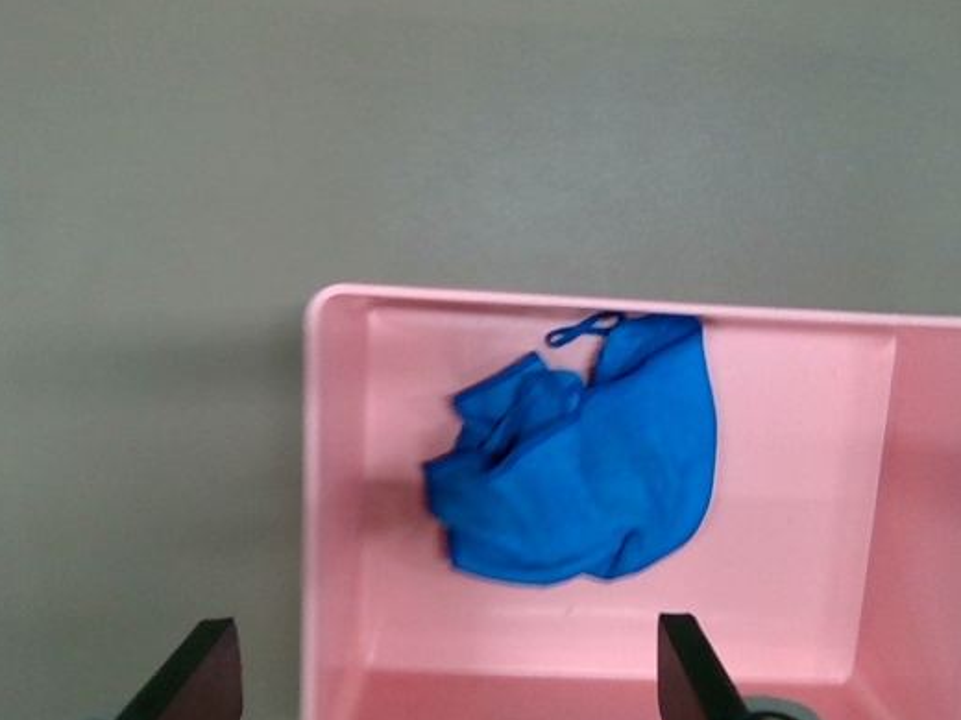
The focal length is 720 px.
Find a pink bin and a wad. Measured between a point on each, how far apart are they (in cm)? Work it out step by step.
Pink bin: pixel (954, 534), depth ≈ 36.0 cm
Wad: pixel (586, 458), depth ≈ 37.3 cm
Difference in the image plane ≈ 18.9 cm
Depth difference = 37.3 - 36.0 = 1.3 cm
Total distance = √(difference in the image plane² + depth difference²) = √(18.9² + 1.3²) = 18.9 cm
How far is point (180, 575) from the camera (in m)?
0.414
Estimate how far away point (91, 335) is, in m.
0.392
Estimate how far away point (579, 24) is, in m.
0.377
